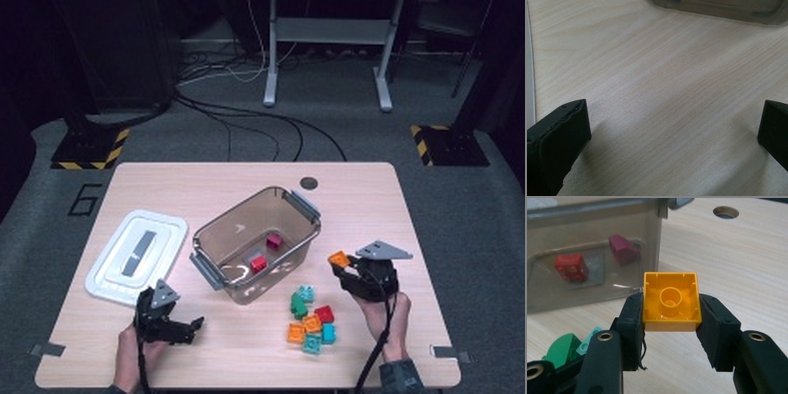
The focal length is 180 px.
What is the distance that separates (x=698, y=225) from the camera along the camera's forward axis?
0.326 metres

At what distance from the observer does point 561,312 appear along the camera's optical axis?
0.220 m

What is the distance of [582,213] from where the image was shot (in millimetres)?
115

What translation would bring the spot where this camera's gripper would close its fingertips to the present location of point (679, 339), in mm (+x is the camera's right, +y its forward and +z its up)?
(16, 83, -40)

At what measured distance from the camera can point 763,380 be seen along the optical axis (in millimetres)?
49

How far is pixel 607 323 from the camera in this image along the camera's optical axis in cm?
20.9

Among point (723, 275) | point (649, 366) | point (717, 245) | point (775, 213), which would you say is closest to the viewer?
point (649, 366)

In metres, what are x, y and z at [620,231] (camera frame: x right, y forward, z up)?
(-0.030, 0.143, 0.052)

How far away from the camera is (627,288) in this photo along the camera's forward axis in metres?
0.213

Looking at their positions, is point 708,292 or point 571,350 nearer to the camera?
point 571,350

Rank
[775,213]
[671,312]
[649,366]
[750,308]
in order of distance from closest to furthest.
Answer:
[671,312]
[649,366]
[750,308]
[775,213]

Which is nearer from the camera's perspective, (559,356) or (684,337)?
(559,356)

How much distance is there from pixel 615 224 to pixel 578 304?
0.127 metres

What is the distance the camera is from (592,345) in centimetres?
6.3

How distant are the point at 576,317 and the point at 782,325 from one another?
243 millimetres

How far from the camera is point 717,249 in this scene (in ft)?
0.932

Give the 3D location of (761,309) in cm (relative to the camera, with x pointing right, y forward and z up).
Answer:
(12.6, 21.5, -1.6)

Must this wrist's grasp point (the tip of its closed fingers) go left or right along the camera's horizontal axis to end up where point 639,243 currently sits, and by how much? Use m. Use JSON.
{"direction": "left", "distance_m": 0.023}

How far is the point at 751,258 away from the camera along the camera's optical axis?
0.271 m

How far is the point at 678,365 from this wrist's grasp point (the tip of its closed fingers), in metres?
0.092

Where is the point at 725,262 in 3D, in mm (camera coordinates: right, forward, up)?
(102, 267, 51)

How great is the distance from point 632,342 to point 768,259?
275 millimetres

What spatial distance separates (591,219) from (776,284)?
24.0 cm

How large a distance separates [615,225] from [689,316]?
90 mm

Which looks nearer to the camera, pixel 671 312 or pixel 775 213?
pixel 671 312

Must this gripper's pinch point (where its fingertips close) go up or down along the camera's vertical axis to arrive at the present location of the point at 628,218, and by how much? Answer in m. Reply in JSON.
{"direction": "up", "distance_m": 0.068}
